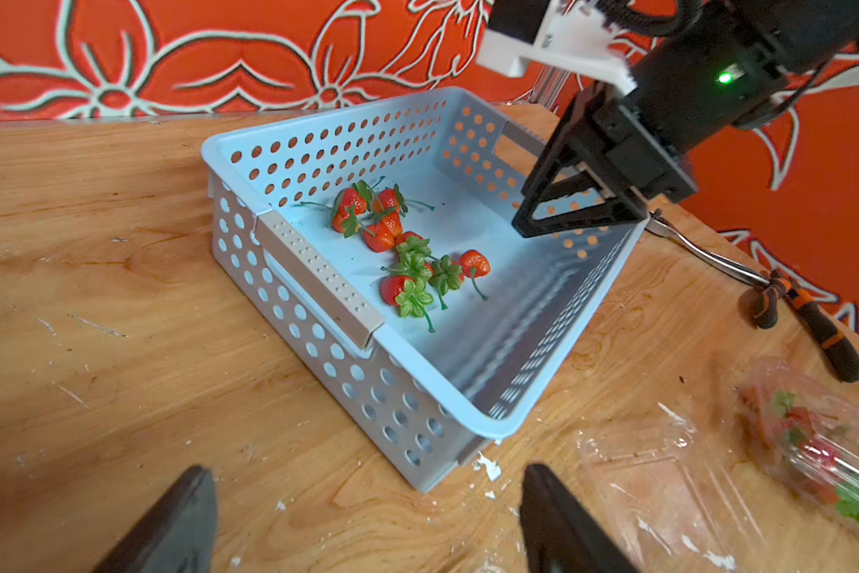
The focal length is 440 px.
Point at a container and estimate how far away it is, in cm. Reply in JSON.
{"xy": [441, 392], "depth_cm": 17.5}
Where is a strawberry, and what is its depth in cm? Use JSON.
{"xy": [476, 267], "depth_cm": 35.5}
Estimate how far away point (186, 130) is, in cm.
39.1
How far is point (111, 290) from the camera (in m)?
0.260
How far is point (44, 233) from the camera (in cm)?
27.4
